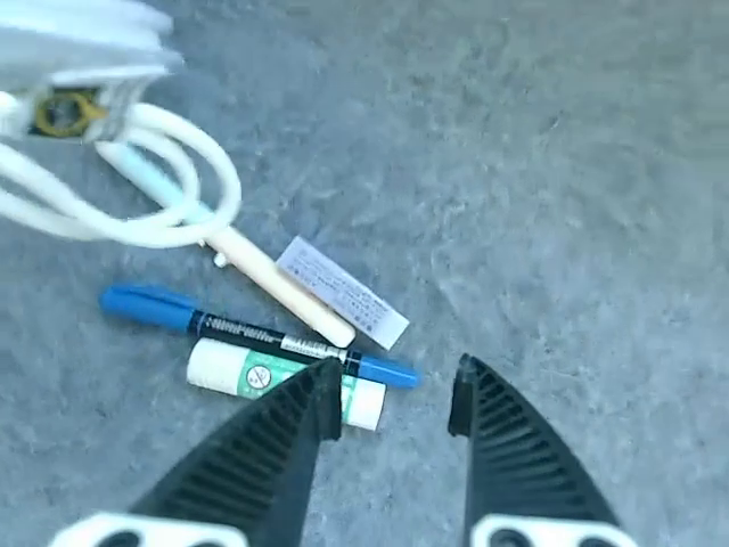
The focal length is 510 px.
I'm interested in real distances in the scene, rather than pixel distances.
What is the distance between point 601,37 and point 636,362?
14.6cm

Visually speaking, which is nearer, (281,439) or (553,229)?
(281,439)

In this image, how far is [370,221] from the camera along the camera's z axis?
23.2 centimetres

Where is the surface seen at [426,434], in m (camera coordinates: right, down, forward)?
(0.021, 0.072, 0.231)

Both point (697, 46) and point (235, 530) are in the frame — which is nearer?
point (235, 530)

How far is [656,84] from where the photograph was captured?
230mm

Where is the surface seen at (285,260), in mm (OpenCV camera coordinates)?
(-41, -6, 222)

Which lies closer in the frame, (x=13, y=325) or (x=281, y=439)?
(x=281, y=439)

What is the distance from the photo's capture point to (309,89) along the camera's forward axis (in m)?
0.232

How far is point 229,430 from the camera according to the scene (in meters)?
0.101

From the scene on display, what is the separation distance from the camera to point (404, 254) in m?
0.232

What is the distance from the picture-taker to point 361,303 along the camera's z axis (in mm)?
221

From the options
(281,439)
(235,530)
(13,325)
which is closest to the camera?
(235,530)

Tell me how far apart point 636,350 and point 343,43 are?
191mm

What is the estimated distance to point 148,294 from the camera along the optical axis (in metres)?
0.223

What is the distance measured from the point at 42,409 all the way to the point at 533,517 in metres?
0.228

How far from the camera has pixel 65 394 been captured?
0.227 m

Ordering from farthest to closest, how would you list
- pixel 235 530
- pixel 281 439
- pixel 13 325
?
pixel 13 325, pixel 281 439, pixel 235 530

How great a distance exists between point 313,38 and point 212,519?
210mm

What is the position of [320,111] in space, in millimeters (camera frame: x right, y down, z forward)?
(-26, -74, 232)

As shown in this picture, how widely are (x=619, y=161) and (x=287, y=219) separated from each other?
0.496ft

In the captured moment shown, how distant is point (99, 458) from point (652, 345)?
0.251 meters

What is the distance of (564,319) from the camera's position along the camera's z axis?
231 mm
